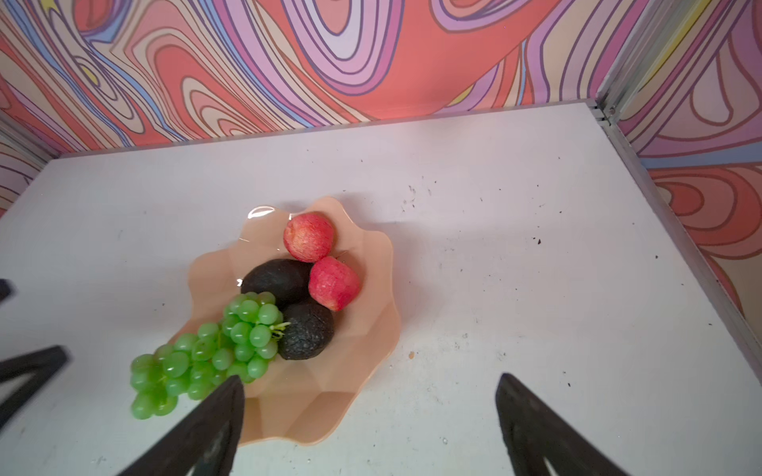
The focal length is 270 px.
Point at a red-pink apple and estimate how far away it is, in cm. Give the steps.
Location: (334, 280)
Edges: (310, 271), (355, 296)
Size in the image = √((355 - 310)² + (296 - 271)²) = 51 px
Real size ≈ 5.5 cm
Distance = focal length · real size / size in the image = 270 · 5.5 / 51 = 29.1 cm
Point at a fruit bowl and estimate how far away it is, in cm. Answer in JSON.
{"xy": [300, 400], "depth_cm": 26.2}
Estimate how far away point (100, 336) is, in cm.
36.4
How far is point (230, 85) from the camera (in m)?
0.50
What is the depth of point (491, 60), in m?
0.44
